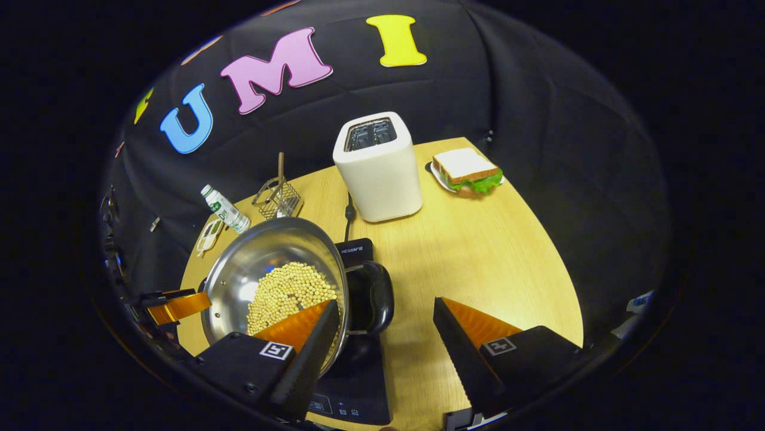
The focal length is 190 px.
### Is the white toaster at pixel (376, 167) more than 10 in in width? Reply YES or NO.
NO

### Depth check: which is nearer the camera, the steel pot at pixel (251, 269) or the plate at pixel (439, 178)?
The steel pot

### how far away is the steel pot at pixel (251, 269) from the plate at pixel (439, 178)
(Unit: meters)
0.421 m

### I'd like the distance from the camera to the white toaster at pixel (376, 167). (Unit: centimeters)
27.0 cm

